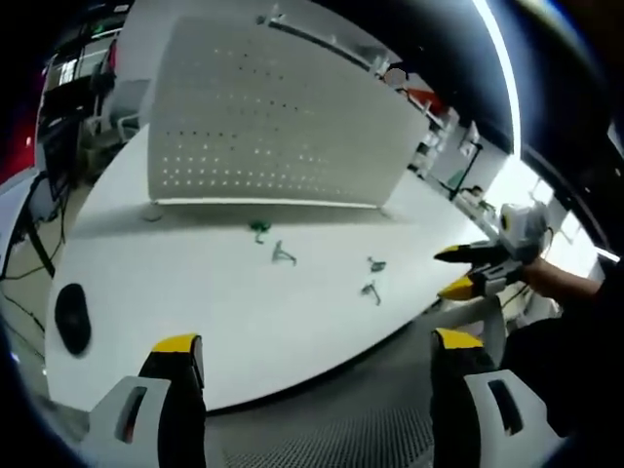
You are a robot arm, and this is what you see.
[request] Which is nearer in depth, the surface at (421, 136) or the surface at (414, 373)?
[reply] surface at (414, 373)
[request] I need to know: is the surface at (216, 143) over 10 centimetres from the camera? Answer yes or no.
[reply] Yes.
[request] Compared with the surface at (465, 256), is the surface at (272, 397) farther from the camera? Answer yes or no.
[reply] No.
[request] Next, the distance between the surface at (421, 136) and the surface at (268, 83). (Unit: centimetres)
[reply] 51.7
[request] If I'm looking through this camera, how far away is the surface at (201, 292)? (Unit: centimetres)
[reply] 25.2
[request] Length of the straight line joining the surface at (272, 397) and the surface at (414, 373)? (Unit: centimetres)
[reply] 23.0
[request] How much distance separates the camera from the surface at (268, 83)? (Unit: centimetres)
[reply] 28.5
